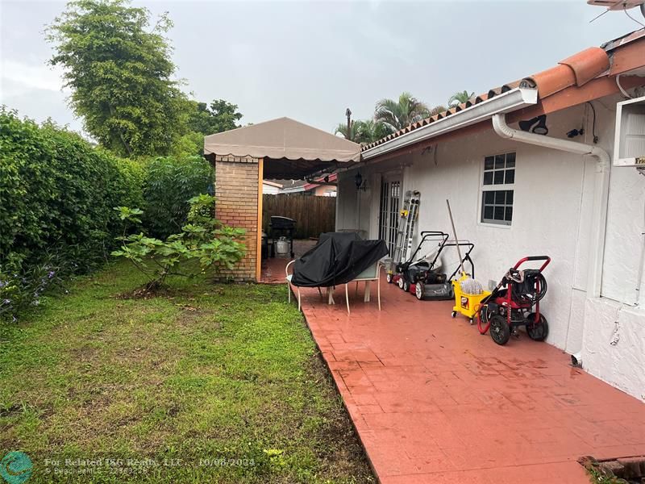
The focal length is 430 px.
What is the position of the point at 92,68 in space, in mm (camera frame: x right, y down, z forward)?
(-10799, -8113, 20016)

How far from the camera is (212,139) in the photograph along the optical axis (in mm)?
7406

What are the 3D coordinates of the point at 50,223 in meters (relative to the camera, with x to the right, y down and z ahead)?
(-4.18, -0.29, 6.55)

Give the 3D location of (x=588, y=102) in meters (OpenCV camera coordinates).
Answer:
(2.56, -1.34, 4.11)

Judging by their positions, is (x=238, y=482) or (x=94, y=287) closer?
(x=238, y=482)

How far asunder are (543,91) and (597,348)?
229 centimetres

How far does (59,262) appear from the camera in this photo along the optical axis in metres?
6.91

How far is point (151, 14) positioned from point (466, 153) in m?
22.0

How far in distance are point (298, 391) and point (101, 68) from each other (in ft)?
69.6

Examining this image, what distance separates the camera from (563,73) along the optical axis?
3480mm

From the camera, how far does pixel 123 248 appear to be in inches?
244

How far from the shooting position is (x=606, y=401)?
337 cm

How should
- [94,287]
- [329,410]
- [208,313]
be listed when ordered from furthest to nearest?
[94,287] → [208,313] → [329,410]

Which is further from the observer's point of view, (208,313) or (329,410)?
(208,313)

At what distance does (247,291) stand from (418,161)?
4315 mm

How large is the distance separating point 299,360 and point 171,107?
68.7 feet

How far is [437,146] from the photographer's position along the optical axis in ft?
25.6

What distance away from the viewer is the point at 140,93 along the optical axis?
2073 centimetres

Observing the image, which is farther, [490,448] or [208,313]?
[208,313]

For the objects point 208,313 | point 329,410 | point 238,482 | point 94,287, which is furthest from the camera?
point 94,287

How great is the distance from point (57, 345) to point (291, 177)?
10.4 meters

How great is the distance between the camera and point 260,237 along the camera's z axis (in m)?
7.77

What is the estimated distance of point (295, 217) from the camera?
18094 mm
